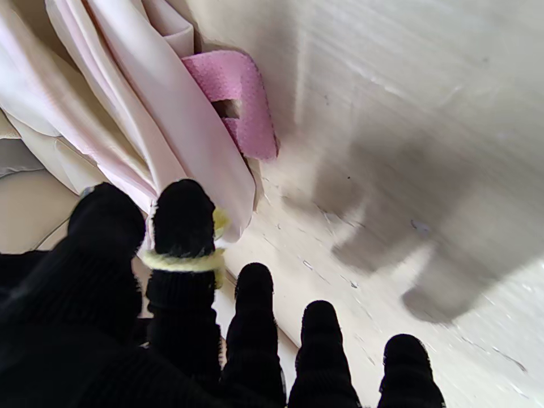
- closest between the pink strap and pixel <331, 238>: the pink strap
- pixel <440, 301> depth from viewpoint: 0.136 m
